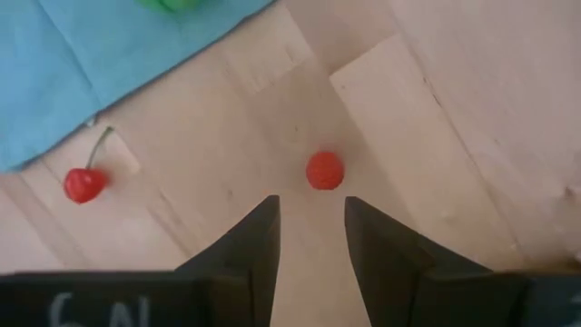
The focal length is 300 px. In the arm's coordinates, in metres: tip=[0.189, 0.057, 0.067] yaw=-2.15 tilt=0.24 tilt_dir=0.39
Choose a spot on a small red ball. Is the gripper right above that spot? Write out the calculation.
Small red ball: pixel (325, 171)
Going straight down, the gripper lands at: (329, 168)
Gap right in the image ≈ -0.003 m
Gap up in the image ≈ -0.002 m
Image right, in the arm's axes = (cos(yaw), sin(yaw)) = (cos(-2.15), sin(-2.15)) = (-0.547, -0.837)
Image up, in the arm's axes = (-sin(yaw), cos(yaw)) = (0.837, -0.547)
Move = gap right × image right + gap up × image up = -0.003 × (-0.547, -0.837) + (-0.002) × (0.837, -0.547) = (0.000, 0.004) m
New position = tip + move = (0.189, 0.057) + (0.000, 0.004) = (0.189, 0.061) m
Distance to move = √(0.000² + 0.004²) = 0.004 m
Lined up (within 0.02 m)? 0.004 < 0.02, so yes
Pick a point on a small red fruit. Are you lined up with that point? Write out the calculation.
Small red fruit: pixel (85, 180)
Going straight down, the gripper lands at: (329, 168)
Gap right in the image ≈ -0.168 m
Gap up in the image ≈ -0.017 m
Image right, in the arm's axes = (cos(yaw), sin(yaw)) = (cos(-2.15), sin(-2.15)) = (-0.547, -0.837)
Image up, in the arm's axes = (-sin(yaw), cos(yaw)) = (0.837, -0.547)
Move = gap right × image right + gap up × image up = -0.168 × (-0.547, -0.837) + (-0.017) × (0.837, -0.547) = (0.078, 0.150) m
New position = tip + move = (0.189, 0.057) + (0.078, 0.150) = (0.267, 0.207) m
Distance to move = √(0.078² + 0.150²) = 0.169 m
Lined up (within 0.02 m)? 0.169 ≥ 0.02, so no
